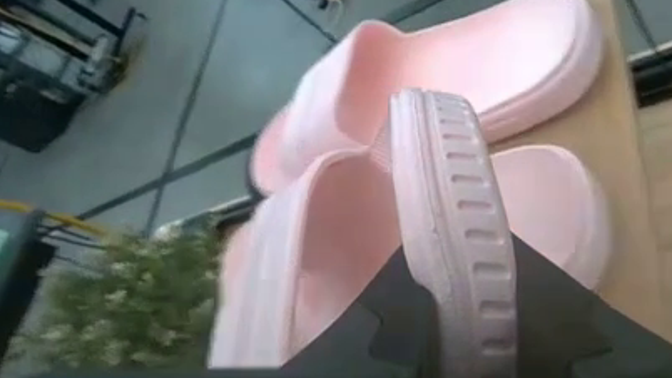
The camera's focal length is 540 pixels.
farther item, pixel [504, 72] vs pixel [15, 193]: pixel [15, 193]
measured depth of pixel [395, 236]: 0.14 m
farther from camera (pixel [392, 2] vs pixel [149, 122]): pixel [149, 122]
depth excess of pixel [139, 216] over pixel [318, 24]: 0.52 m
